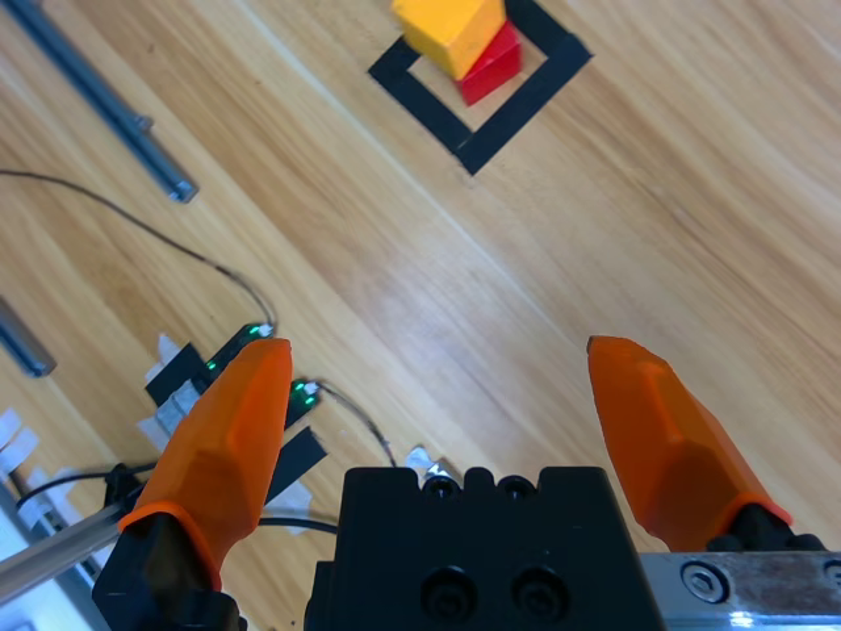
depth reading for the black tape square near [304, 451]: 36.9 cm.
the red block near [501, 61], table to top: 4.1 cm.
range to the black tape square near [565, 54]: 31.6 cm.
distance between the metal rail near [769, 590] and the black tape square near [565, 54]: 32.2 cm.
